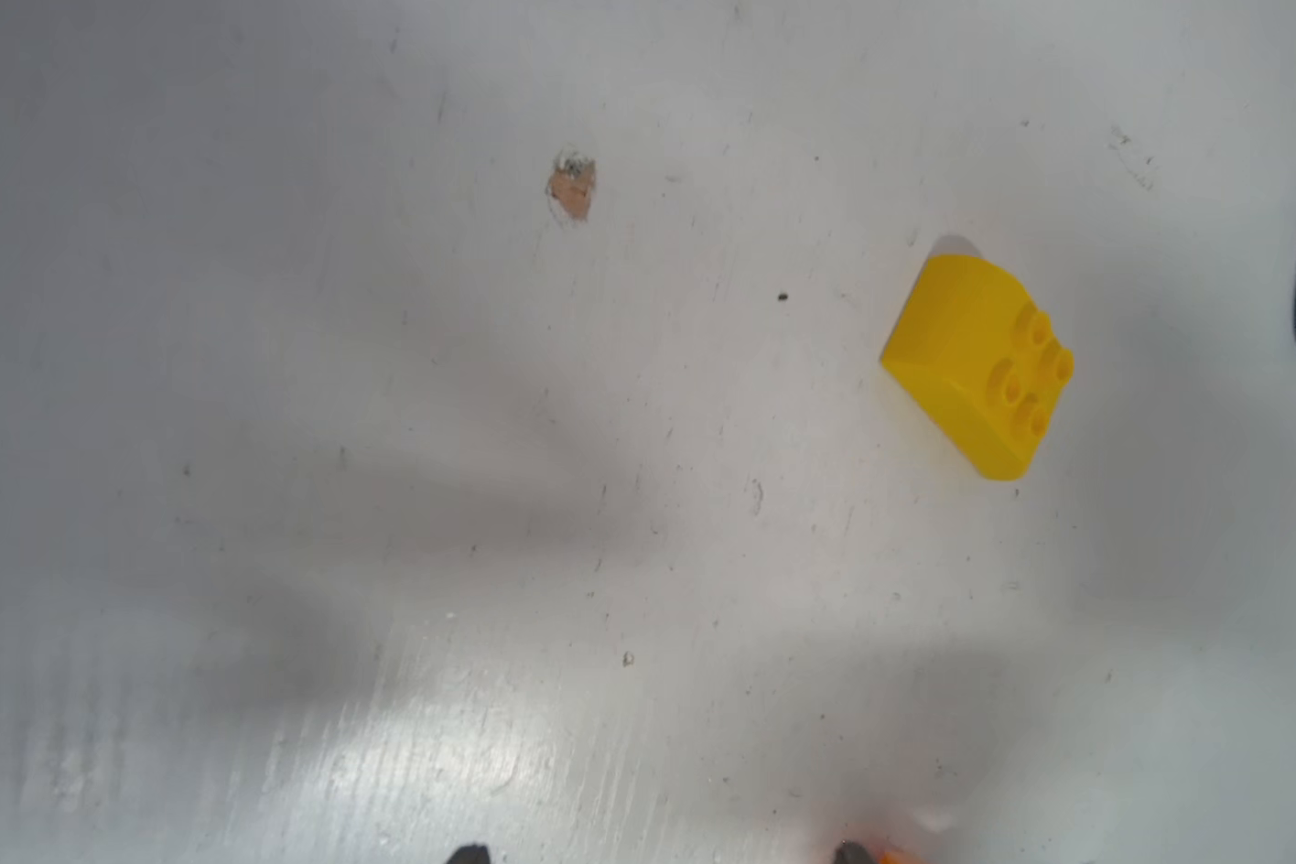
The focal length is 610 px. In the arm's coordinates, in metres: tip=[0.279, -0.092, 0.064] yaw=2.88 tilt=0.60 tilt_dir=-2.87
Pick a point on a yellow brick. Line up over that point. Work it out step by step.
Yellow brick: pixel (976, 354)
Going straight down, the gripper lands at: (515, 718)
Error right in the picture ≈ 0.120 m
Error up in the picture ≈ 0.074 m
Picture right, in the arm's axes = (cos(yaw), sin(yaw)) = (cos(2.88), sin(2.88)) = (-0.966, 0.259)
Picture up, in the arm's axes = (-sin(yaw), cos(yaw)) = (-0.259, -0.966)
Move = error right × picture right + error up × picture up = 0.120 × (-0.966, 0.259) + 0.074 × (-0.259, -0.966) = (-0.135, -0.040) m
New position = tip + move = (0.279, -0.092) + (-0.135, -0.040) = (0.144, -0.132) m
Distance to move = √((-0.135)² + (-0.040)²) = 0.141 m
Lined up to begin with (within 0.02 m)? 0.141 ≥ 0.02, so no
